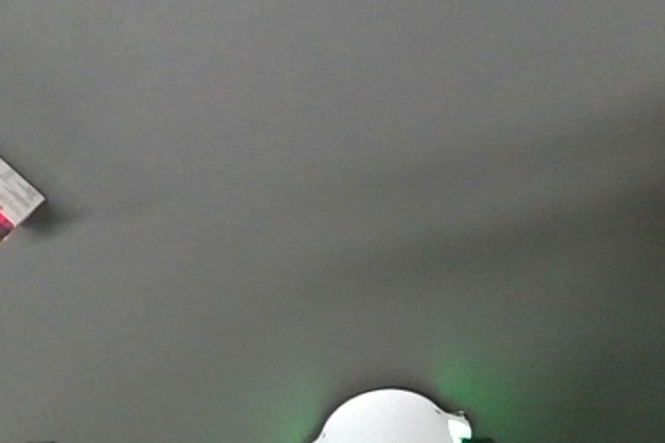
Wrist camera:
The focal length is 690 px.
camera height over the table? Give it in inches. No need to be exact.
24 inches

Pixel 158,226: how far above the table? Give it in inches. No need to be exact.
0 inches

